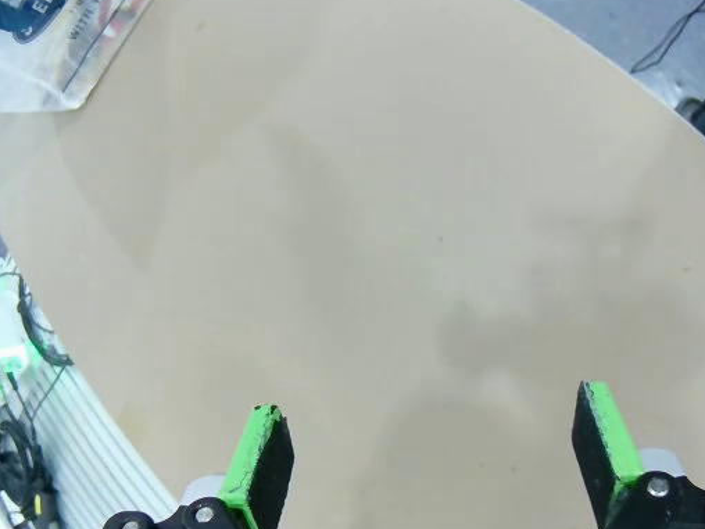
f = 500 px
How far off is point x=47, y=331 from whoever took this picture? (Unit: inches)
Looks like 29.5 in.

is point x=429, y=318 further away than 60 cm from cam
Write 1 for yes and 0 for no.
0

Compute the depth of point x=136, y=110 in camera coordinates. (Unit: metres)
Approximately 0.532 m.

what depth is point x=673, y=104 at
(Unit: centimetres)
Estimated at 105.8 cm.

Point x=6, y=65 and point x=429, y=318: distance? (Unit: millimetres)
Roughly 543 mm.

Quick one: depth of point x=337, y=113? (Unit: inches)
17.4 in or so.

